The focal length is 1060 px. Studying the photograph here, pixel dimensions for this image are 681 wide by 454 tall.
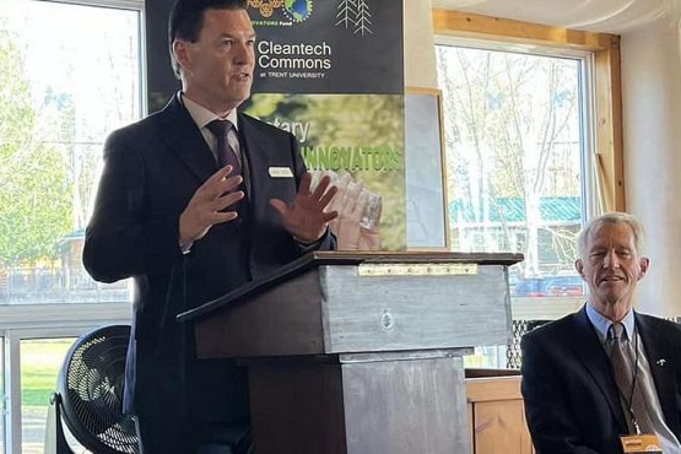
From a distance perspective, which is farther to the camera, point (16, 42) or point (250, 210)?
point (16, 42)

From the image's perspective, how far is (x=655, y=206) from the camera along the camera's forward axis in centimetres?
471

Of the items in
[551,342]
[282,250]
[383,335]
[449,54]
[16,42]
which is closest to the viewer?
[383,335]

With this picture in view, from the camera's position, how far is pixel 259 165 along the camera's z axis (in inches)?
72.5

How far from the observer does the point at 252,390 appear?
1467 mm

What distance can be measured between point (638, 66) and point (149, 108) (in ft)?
8.63

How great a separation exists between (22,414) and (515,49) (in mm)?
2609

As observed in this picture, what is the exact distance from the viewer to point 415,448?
134cm

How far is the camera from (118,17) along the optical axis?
12.3 ft

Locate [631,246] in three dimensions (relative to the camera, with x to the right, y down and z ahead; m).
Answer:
(0.80, 0.05, 2.91)

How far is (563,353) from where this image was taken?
279 cm

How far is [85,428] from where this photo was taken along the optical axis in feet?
9.98

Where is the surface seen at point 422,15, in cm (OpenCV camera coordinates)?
(30, -77, 389)

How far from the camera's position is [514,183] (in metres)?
4.68

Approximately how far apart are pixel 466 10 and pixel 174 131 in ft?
9.18

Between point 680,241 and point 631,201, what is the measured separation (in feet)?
1.03

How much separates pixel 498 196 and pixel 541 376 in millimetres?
1916

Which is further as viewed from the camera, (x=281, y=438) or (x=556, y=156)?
(x=556, y=156)

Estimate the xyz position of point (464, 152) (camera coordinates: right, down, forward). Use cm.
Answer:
(53, -32, 455)

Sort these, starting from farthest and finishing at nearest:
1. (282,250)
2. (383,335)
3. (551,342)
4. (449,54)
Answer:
(449,54), (551,342), (282,250), (383,335)

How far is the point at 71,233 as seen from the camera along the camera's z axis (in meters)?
3.63

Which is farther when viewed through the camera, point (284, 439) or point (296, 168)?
point (296, 168)

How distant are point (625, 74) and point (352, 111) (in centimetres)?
208
